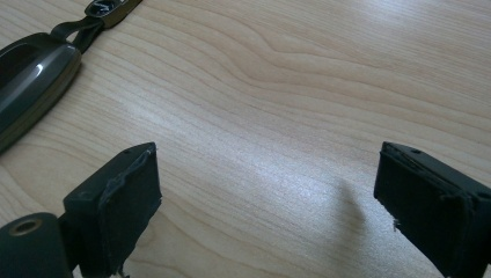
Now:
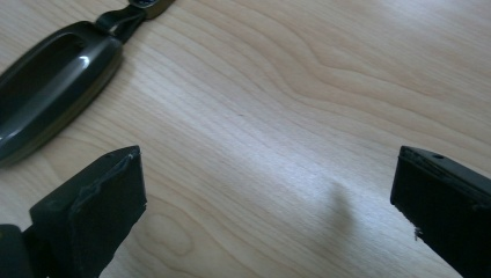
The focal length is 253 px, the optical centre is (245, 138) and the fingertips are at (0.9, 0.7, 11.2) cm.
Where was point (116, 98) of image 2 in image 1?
[76, 103]
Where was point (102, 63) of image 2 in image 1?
[58, 68]
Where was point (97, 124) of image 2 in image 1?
[57, 128]
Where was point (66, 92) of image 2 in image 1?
[19, 98]
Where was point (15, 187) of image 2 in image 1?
out of view
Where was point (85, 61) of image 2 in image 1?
[39, 68]
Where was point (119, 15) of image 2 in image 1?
[75, 24]
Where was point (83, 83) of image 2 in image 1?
[38, 89]
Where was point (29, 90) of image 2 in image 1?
out of view
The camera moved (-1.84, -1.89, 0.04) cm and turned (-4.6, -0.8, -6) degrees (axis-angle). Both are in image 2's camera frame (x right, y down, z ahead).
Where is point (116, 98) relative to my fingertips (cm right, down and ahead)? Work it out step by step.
In image 1: (76, 103)
Lens distortion: small
Corrected for the turn = (76, 103) rotated by (4.6, 0.8, 6) degrees = (84, 65)
Shift in y = 65 - 98 = -33 px
Pixels from centre = 65 - 138 = -73 px
Depth = (focal length * move down - pixels from centre * move ahead) / shift = (253 * (-1.89) - (-73) * 0.04) / (-33) = (-478.17 - (-2.92)) / (-33) = -475.25 / (-33) = 14.4 cm
Right of the camera = (x - centre x) * depth / focal length = (116 - 245) * 14.4 / 253 = -7.3 cm
Down from the camera = (y - centre y) * depth / focal length = (98 - 138) * 14.4 / 253 = -2.3 cm
Offset = (right, down, depth) - fingertips = (-7.3, -2.3, 14.4) - (0.9, 0.7, 11.2) = (-8.2, -3.0, 3.2) cm
If I closed now, would that point be between the fingertips? no
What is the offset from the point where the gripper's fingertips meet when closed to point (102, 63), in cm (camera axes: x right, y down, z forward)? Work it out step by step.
In image 1: (58, 68)
Lens distortion: small
Corrected for the turn = (58, 68) rotated by (4.6, 0.8, 6) degrees = (68, 27)
Shift in y = 27 - 63 = -36 px
Pixels from centre = 27 - 138 = -111 px
Depth = (focal length * move down - pixels from centre * move ahead) / shift = (253 * (-1.89) - (-111) * 0.04) / (-36) = (-478.17 - (-4.44)) / (-36) = -473.73 / (-36) = 13.2 cm
Right of the camera = (x - centre x) * depth / focal length = (102 - 245) * 13.2 / 253 = -7.5 cm
Down from the camera = (y - centre y) * depth / focal length = (63 - 138) * 13.2 / 253 = -3.9 cm
Offset = (right, down, depth) - fingertips = (-7.5, -3.9, 13.2) - (0.9, 0.7, 11.2) = (-8.4, -4.6, 2.0) cm
If I closed now, would that point be between the fingertips? no
